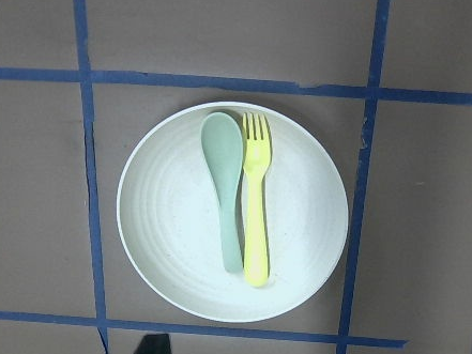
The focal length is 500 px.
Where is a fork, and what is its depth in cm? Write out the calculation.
Position in the image: (256, 131)
Opposite edges: (257, 114), (257, 286)
Size in the image = 286 - 114 = 172 px
True size ≈ 15.5 cm
Distance from the camera = focal length · true size / size in the image = 500 · 15.5 / 172 = 45.1 cm
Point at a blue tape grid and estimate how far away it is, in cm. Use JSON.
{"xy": [372, 93], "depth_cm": 41.5}
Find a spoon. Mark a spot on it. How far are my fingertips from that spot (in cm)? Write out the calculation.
Where the fingertips would meet: pixel (320, 344), depth ≈ 15.9 cm
Spoon: pixel (219, 136), depth ≈ 41.4 cm
Forward = object depth - fingertip depth = 41.4 - 15.9 = 25.5 cm
Right of the fingertips ≈ -6.5 cm
Down from the fingertips ≈ -11.0 cm
Distance = √(forward² + right² + down²) = √(25.5² + (-6.5)² + (-11.0)²) = 28.5 cm
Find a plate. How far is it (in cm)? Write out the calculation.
Position in the image: (167, 208)
Opposite edges: (117, 211), (347, 211)
Size in the image = 347 - 117 = 230 px
True size ≈ 20.3 cm
Distance from the camera = focal length · true size / size in the image = 500 · 20.3 / 230 = 44.1 cm
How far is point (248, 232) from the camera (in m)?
0.448
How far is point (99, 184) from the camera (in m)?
0.451
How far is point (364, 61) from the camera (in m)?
0.407
